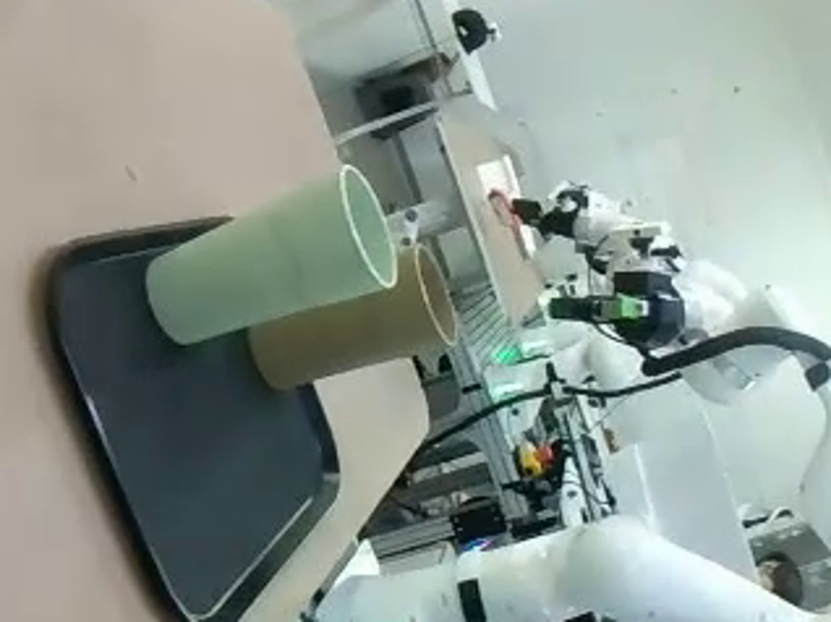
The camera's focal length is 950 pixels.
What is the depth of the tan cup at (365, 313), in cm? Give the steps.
Physical size: about 16.5 cm
Endpoints: (253, 344), (444, 293)
Size in the image = sqrt((444 - 253)^2 + (344 - 293)^2) = 198 px
Distance from the camera = focal length * physical size / size in the image = 950 * 16.5 / 198 = 79.2 cm
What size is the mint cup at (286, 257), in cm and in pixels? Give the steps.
Physical size: about 17.3 cm
Endpoints: (152, 310), (383, 220)
Size in the image = sqrt((383 - 152)^2 + (310 - 220)^2) = 248 px
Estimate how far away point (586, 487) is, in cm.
297.0
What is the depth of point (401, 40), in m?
4.267
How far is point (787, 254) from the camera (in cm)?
506.2
